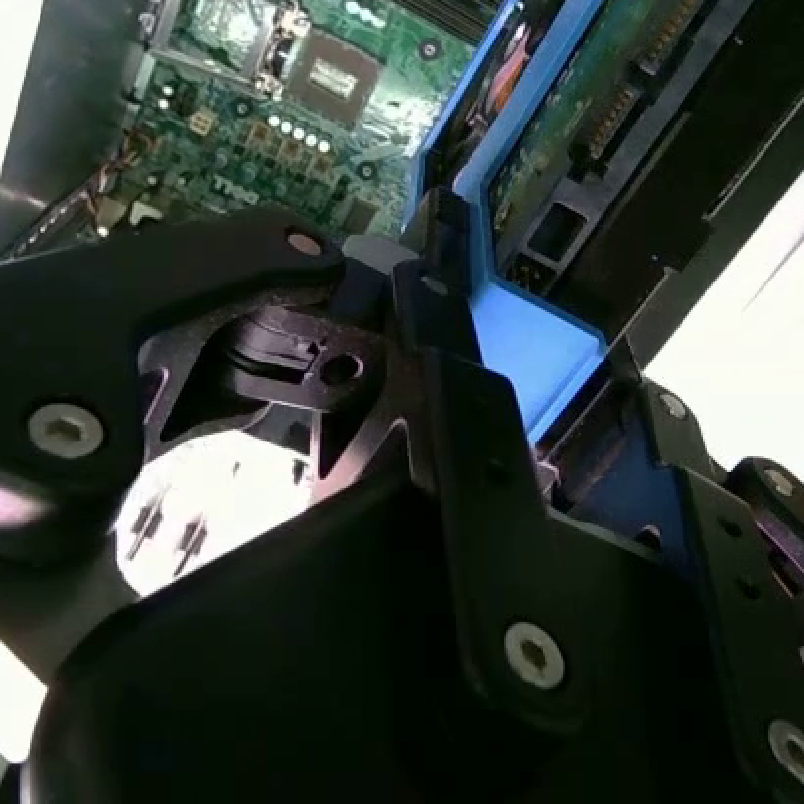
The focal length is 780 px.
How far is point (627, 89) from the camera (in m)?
0.126
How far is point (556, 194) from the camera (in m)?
0.136
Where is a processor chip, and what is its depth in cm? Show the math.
Pixel: (334, 74)
Opposite edges: (299, 60), (369, 98)
Apparent span = sqrt((369 - 299)**2 + (98 - 60)**2) = 80 px
Physical span ~ 4.0 cm
Depth = focal length * physical span / apparent span = 780 * 4.0 / 80 = 39.0 cm
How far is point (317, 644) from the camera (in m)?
0.066
